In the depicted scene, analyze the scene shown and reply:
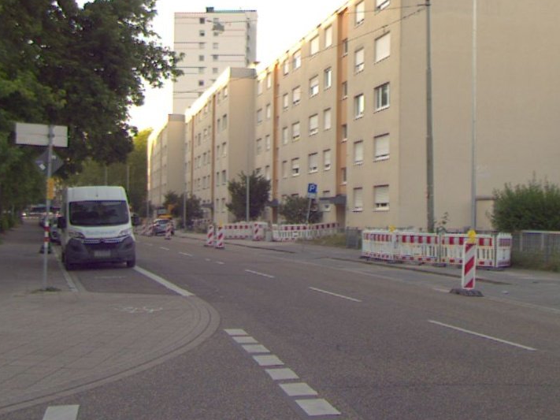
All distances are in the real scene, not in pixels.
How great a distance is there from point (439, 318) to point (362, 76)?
116 ft

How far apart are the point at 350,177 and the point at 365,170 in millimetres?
2651

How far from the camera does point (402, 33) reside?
41.7m

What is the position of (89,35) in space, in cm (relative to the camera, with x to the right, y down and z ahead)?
(-502, -441, 2021)

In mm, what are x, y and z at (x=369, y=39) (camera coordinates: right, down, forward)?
(5198, -9659, 45481)

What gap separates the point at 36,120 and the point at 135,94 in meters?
4.41

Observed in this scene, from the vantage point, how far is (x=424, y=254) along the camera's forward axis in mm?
27183

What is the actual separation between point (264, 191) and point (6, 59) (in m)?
45.3

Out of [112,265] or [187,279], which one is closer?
[187,279]

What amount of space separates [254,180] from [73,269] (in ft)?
135

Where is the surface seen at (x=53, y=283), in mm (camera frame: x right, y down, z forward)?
(-4977, 1533, 16936)

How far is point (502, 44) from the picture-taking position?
43.2m

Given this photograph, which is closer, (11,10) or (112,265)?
(11,10)

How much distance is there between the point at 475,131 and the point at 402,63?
5518 mm

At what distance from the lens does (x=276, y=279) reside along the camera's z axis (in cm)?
1916

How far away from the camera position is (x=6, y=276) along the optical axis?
18568 mm

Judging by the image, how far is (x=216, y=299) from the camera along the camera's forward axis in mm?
14156

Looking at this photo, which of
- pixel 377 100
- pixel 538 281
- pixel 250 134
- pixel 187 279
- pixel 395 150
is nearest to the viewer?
pixel 187 279

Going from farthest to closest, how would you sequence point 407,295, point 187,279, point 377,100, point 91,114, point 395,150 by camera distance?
point 377,100 > point 395,150 > point 91,114 > point 187,279 > point 407,295

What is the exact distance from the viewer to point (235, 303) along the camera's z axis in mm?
13398

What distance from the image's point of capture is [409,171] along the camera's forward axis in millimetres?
41817

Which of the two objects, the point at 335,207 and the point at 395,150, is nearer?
the point at 395,150

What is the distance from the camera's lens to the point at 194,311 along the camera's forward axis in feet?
39.1
